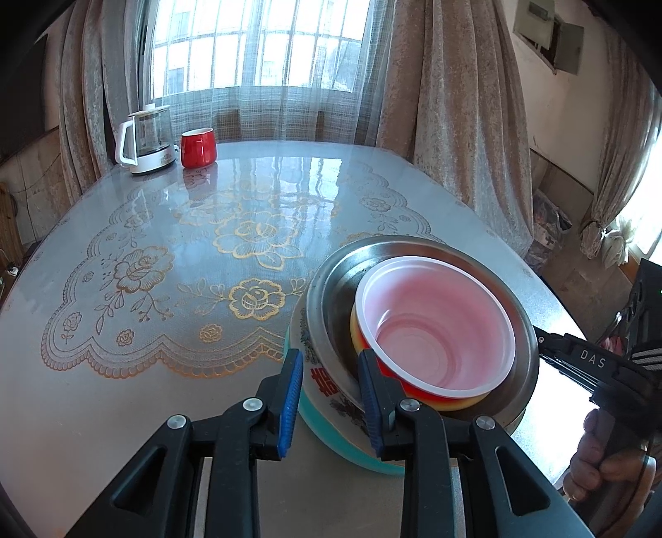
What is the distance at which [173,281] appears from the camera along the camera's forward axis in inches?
9.57

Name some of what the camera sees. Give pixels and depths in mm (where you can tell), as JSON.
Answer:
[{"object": "glass kettle", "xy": [145, 140]}, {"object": "patterned white bowl", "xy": [321, 378]}, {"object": "teal plate", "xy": [331, 434], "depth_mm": 137}, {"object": "steel bowl", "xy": [331, 297], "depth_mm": 149}, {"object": "white plastic bowl", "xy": [434, 318], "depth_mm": 178}, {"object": "glossy table", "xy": [165, 256], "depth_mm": 269}]

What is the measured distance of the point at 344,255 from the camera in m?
0.171

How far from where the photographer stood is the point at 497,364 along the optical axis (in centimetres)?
13.2

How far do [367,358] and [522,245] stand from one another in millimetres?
1558

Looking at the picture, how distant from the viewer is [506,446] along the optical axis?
5.1 cm

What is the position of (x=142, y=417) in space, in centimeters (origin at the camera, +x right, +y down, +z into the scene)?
(-14.5, 10.0, 13.9)

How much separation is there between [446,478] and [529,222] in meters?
1.606

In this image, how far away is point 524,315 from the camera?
16.0 cm

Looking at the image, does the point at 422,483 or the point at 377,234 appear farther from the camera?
the point at 377,234

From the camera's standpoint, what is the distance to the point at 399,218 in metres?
0.410

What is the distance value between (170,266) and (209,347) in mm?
129

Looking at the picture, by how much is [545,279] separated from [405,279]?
222.4cm

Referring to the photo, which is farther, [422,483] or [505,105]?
[505,105]

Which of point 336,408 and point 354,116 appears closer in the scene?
point 336,408

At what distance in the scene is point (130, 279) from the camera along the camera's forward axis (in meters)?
0.233

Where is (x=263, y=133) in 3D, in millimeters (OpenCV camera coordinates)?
(-268, -641, 875)

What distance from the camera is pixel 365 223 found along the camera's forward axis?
0.377 m
